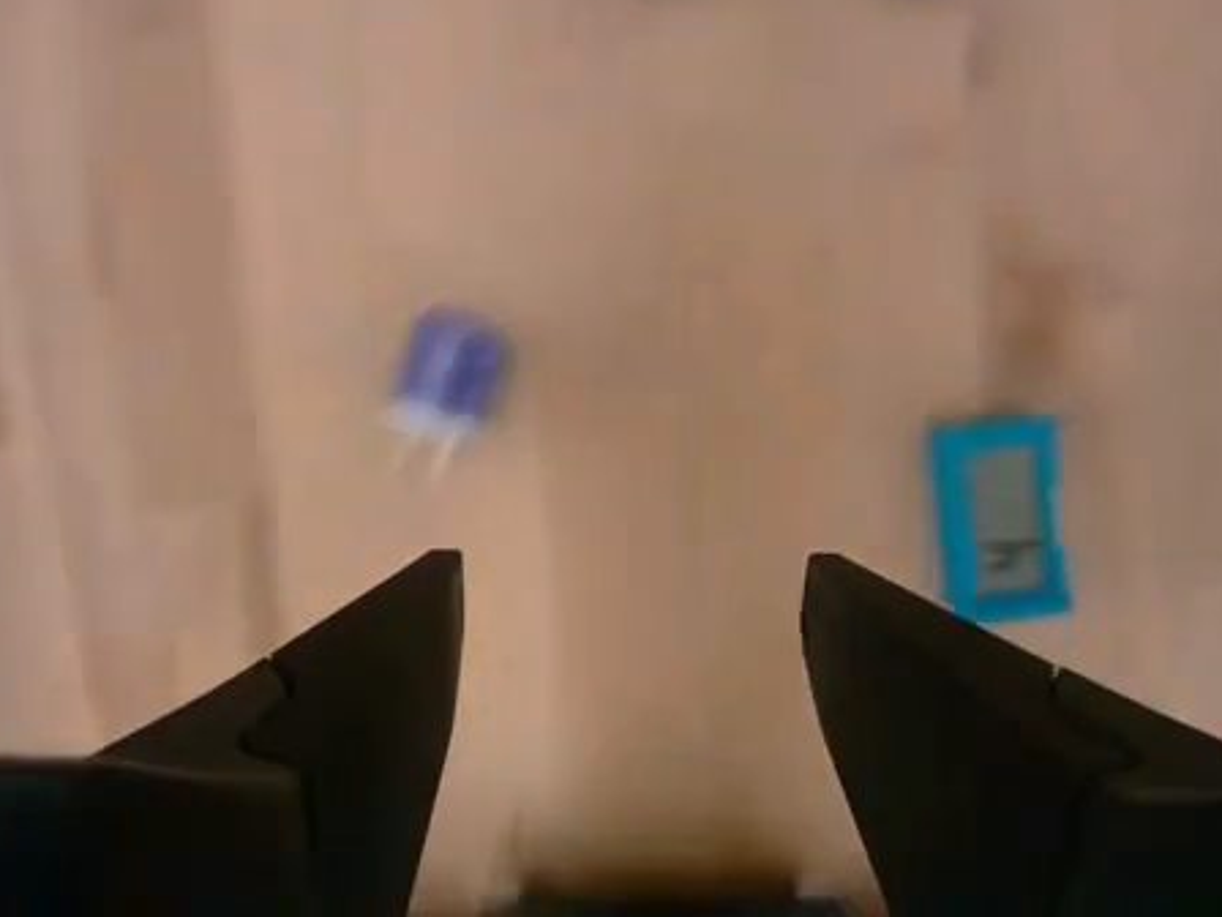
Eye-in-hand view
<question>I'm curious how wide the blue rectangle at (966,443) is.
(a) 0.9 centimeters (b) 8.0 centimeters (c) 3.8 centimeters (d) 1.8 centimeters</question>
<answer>(c) 3.8 centimeters</answer>
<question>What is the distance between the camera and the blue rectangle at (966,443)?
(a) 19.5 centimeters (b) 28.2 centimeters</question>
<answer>(b) 28.2 centimeters</answer>
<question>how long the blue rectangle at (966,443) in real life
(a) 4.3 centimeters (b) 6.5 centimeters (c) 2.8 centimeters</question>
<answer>(b) 6.5 centimeters</answer>
